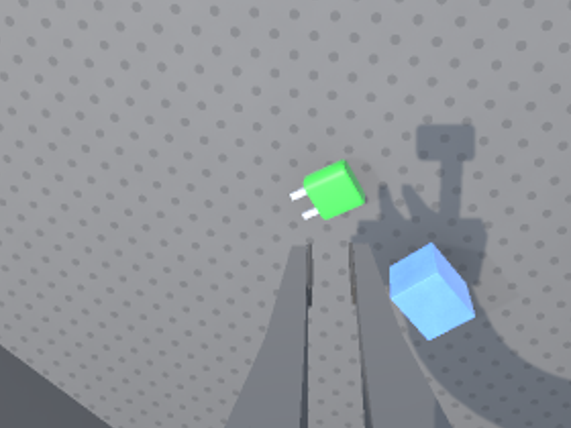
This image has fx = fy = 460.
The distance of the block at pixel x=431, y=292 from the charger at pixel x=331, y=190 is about 12.3 centimeters.
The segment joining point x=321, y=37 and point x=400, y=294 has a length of 23.0 centimeters.
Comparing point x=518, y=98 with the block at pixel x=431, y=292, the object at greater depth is the block at pixel x=431, y=292.
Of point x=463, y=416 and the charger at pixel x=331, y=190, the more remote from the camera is point x=463, y=416.
